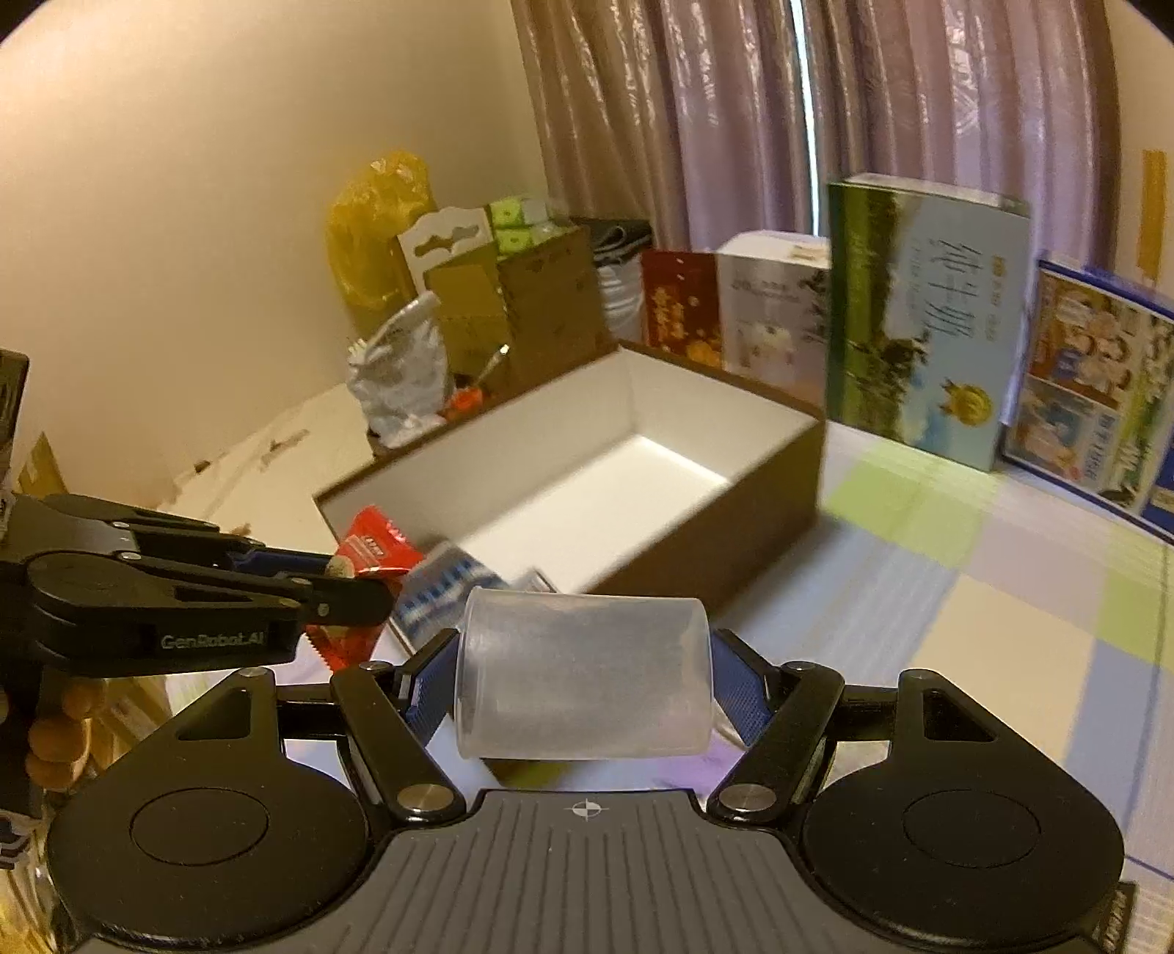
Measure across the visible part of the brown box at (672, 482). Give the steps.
Actual size ≈ 33.7 cm
Edges: (430, 433), (815, 512)
Size in the image = √((815 - 430)² + (512 - 433)²) = 393 px
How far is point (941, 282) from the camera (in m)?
0.391
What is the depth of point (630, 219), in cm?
160.9
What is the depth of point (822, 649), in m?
0.362
